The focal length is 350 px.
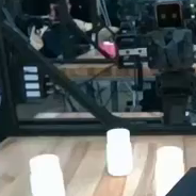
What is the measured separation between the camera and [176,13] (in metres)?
0.571

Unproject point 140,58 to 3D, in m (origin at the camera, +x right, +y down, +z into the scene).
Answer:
(0.073, -0.069, 0.603)

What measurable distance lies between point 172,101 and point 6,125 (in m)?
0.352

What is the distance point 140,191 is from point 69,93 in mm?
316

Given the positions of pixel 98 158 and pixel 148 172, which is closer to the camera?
pixel 148 172

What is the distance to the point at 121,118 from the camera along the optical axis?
2.526 ft

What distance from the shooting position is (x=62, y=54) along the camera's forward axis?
2074 millimetres

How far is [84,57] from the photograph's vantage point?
205.4 cm

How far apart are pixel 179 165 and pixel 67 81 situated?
31.9cm

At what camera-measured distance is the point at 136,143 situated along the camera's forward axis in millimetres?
700

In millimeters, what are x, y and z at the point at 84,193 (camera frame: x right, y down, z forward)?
(-18, 140, 521)

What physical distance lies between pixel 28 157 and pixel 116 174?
0.188m

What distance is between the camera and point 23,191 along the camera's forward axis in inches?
21.44

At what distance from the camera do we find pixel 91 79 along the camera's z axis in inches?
72.12

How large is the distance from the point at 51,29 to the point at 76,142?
1.582m

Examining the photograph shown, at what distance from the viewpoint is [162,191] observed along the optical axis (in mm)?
499

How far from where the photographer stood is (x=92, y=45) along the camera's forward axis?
221.1 cm

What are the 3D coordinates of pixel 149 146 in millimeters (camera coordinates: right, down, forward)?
(101, 95, 680)

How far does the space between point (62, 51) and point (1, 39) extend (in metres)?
1.320
